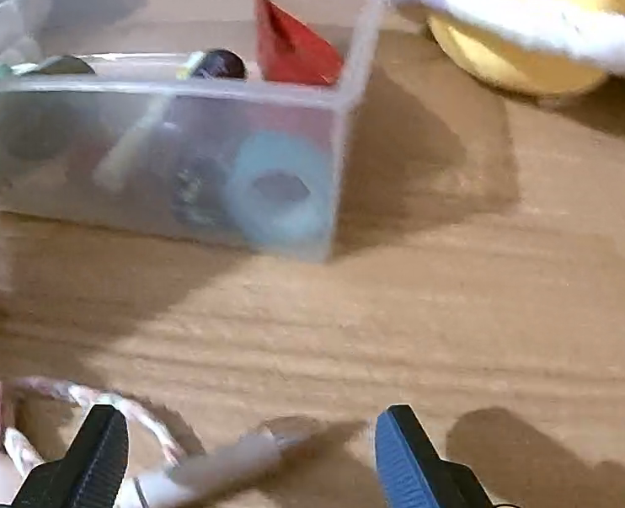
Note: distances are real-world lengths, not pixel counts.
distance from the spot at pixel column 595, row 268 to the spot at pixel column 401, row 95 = 5.5 inches
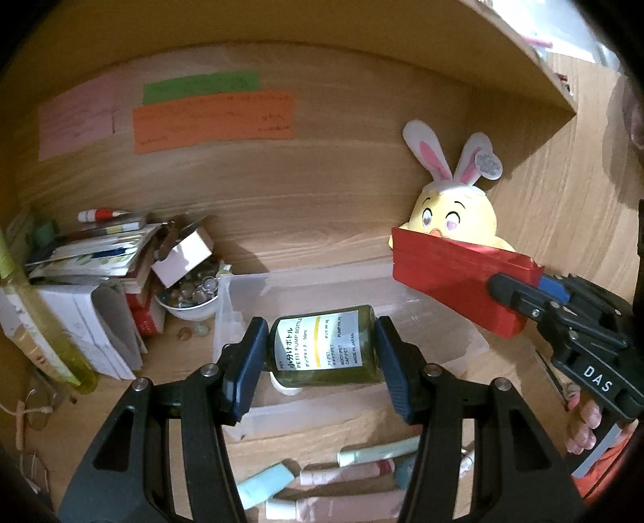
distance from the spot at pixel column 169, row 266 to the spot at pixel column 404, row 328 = 12.2 inches
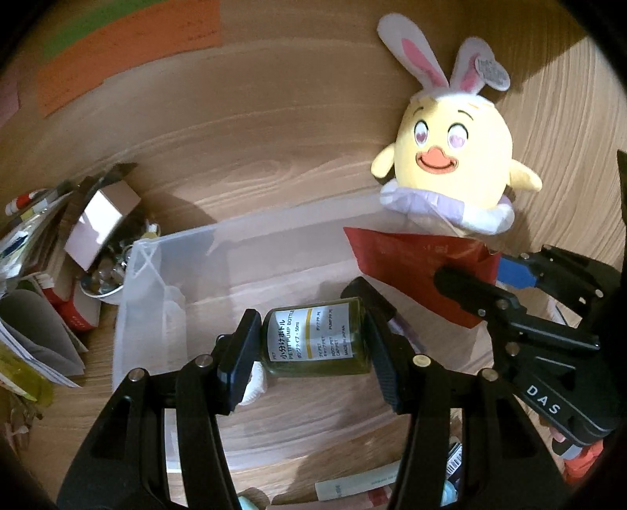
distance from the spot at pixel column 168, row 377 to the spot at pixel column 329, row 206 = 6.4 inches
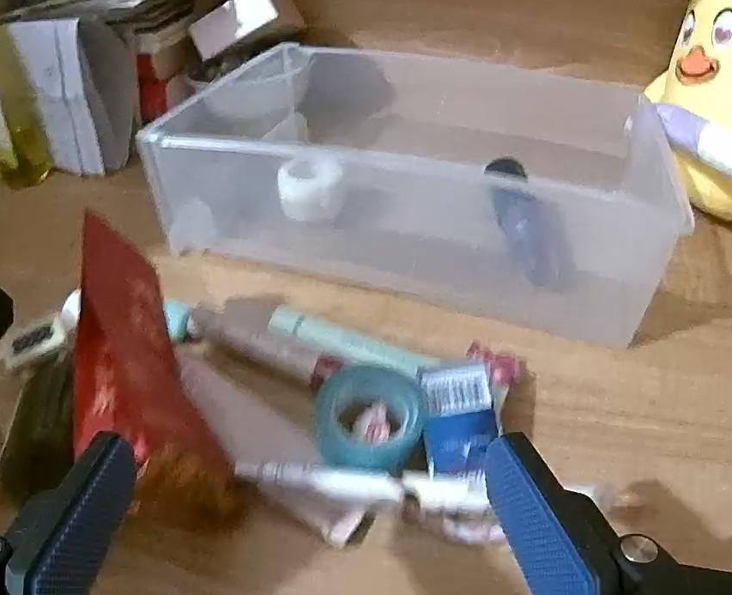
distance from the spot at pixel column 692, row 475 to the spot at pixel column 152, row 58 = 17.1 inches
